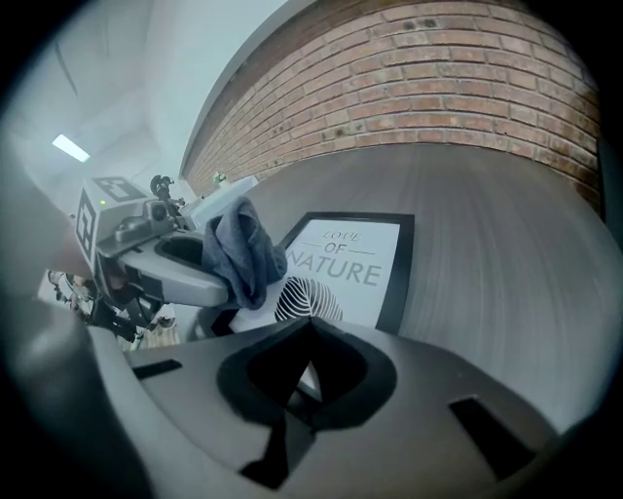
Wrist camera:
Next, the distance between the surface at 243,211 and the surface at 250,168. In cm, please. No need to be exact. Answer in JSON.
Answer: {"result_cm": 127}
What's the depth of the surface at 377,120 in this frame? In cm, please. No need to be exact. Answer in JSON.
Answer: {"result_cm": 44}
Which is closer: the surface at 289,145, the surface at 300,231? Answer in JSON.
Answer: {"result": "surface at 300,231"}
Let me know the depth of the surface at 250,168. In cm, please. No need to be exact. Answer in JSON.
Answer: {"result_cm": 112}
